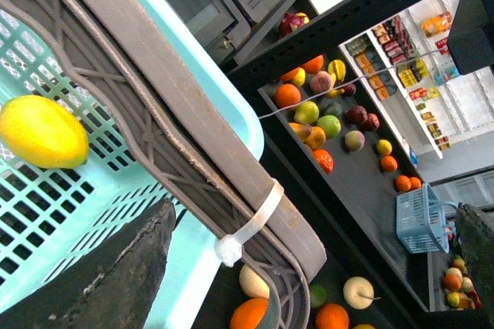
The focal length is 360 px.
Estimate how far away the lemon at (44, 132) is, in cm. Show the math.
Actual size ≈ 6.7 cm
Edges: (44, 97), (44, 169)
Apparent size = 169 - 97 = 72 px
Distance from the camera = focal length × actual size / apparent size = 360 × 6.7 / 72 = 33.5 cm
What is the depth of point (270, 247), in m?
0.12
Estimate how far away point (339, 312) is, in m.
0.86
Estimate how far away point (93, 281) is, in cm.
6.7
